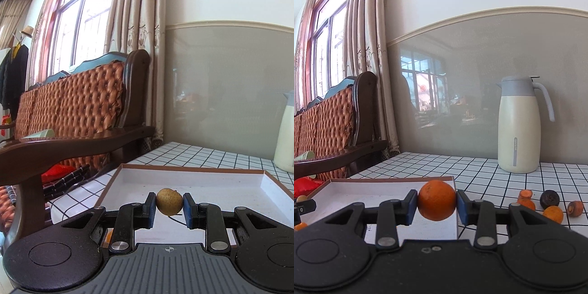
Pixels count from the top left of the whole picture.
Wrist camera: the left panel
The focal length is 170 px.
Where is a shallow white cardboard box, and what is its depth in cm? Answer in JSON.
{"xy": [289, 197], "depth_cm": 25.0}
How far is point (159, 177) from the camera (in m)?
0.350
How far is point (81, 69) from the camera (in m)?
0.745
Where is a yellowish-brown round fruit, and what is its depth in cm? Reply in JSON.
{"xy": [169, 201], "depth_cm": 13.8}
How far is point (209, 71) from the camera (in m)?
0.613
